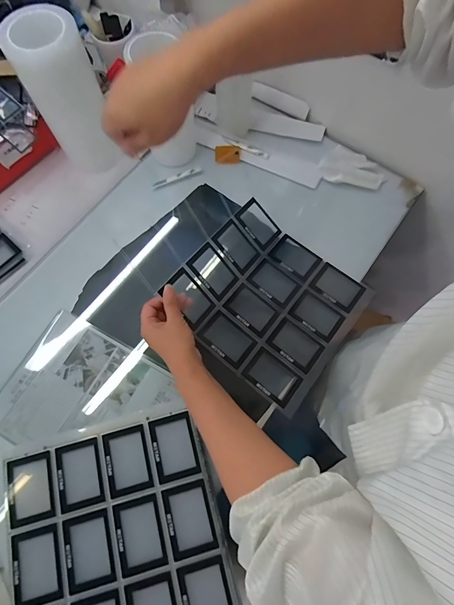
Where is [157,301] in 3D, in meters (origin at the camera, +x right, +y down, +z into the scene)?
(-0.105, -0.002, 0.495)

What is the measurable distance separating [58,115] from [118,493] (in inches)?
24.22

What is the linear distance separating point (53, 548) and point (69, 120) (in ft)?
2.171

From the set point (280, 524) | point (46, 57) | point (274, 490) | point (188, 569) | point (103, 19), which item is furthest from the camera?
point (103, 19)

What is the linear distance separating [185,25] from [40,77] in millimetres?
290

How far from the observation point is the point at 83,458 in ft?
1.513

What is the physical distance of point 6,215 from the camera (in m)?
0.649

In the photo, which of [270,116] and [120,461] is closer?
[120,461]

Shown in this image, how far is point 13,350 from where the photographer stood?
1.843 feet

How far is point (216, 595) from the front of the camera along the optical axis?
41.5 centimetres

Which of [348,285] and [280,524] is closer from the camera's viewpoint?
[280,524]

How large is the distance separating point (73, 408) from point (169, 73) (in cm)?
48.5

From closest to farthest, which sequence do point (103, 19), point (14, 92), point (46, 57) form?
point (46, 57)
point (14, 92)
point (103, 19)

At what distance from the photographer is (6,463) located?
1.492ft

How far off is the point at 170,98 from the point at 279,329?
0.374 m

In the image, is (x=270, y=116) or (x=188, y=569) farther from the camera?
(x=270, y=116)

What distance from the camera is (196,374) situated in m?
0.424

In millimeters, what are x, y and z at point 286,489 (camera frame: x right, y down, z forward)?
(57, 178, 311)

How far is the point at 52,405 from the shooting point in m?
0.526

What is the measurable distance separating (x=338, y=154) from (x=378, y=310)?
1.992 feet

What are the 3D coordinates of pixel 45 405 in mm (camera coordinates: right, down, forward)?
(-295, 168, 527)

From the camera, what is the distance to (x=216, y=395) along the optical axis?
41.0cm

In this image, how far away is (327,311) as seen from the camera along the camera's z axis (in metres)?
0.580
